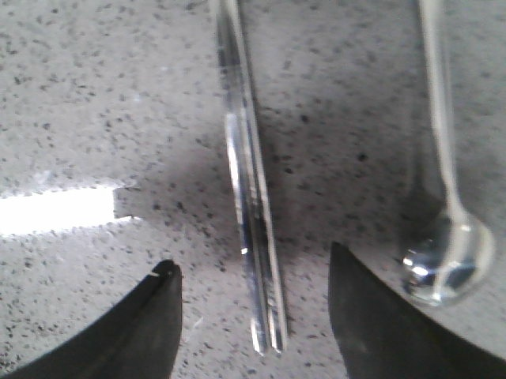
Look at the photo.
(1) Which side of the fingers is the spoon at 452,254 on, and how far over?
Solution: right by 81 mm
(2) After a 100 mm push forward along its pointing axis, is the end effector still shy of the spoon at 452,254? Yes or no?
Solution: no
